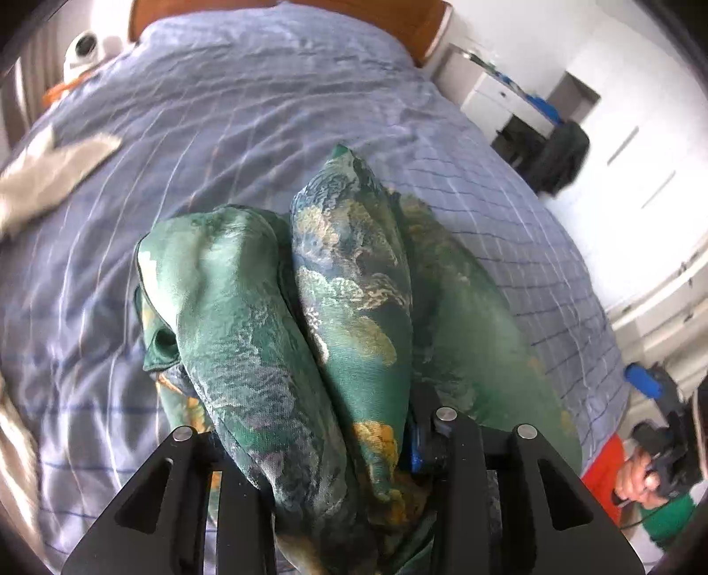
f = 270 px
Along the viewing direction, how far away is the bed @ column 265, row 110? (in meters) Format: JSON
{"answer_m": 0.415}
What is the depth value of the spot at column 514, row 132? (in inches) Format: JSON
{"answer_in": 60.9}
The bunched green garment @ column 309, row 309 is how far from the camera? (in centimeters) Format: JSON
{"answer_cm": 9.3}
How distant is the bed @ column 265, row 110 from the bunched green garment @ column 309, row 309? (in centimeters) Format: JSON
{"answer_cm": 49.9}
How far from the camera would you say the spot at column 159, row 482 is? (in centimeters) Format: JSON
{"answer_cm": 4.6}
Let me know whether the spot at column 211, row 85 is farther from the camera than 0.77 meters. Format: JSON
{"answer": false}
